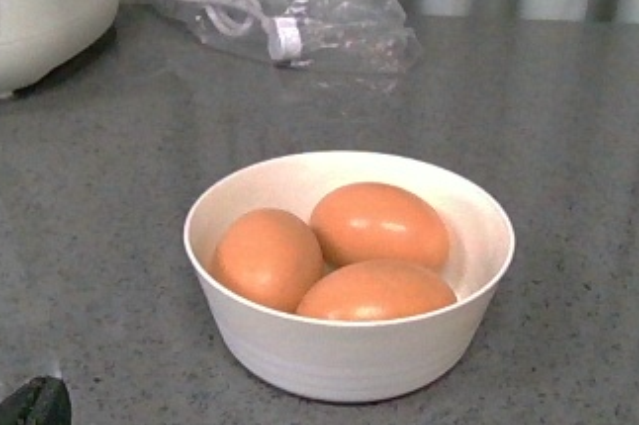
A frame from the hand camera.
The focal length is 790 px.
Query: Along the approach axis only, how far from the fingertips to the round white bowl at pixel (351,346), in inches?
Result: The axial distance from the jaws to the round white bowl at pixel (351,346) is 4.6 in.
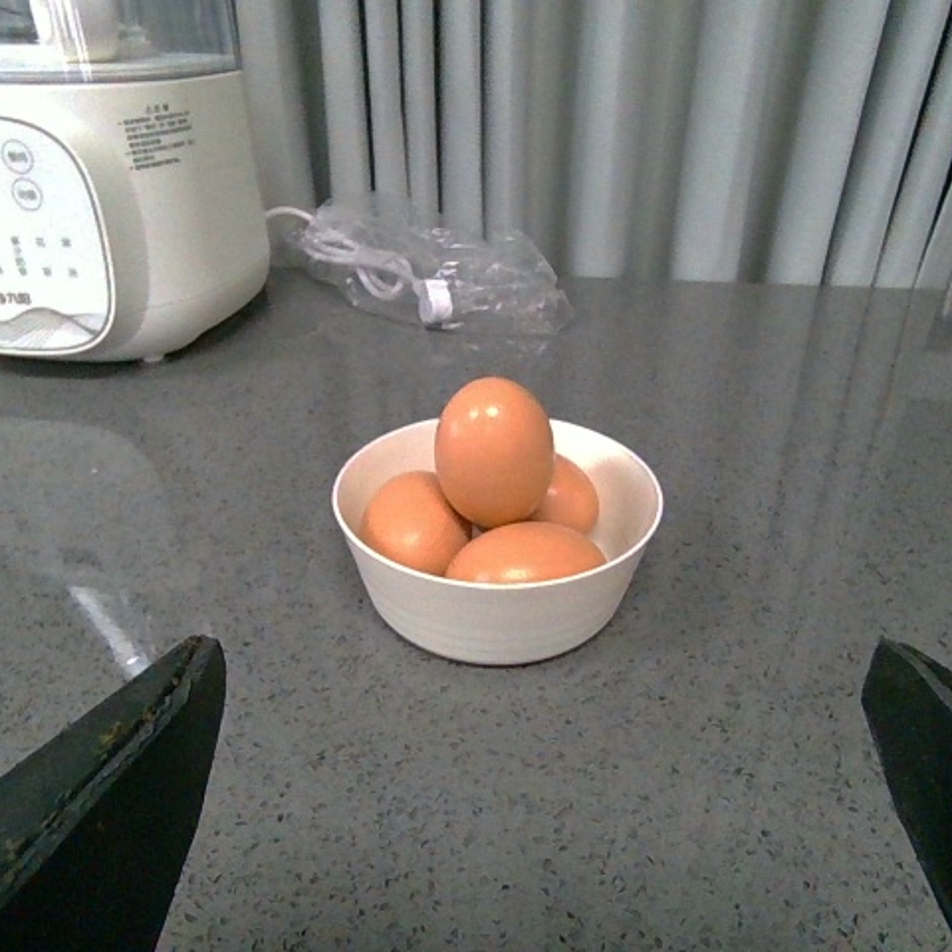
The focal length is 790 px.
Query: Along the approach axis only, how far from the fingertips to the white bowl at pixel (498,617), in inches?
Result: The axial distance from the jaws to the white bowl at pixel (498,617) is 4.7 in.
